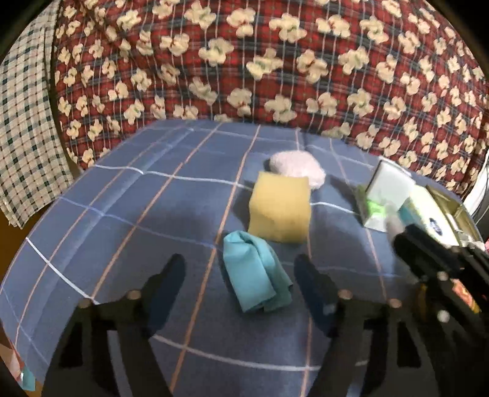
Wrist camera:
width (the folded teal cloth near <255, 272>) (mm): 39
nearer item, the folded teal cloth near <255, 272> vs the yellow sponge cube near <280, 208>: folded teal cloth
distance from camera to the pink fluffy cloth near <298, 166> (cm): 22.8
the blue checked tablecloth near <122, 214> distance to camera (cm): 18.5
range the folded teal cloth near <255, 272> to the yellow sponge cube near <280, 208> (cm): 6.1
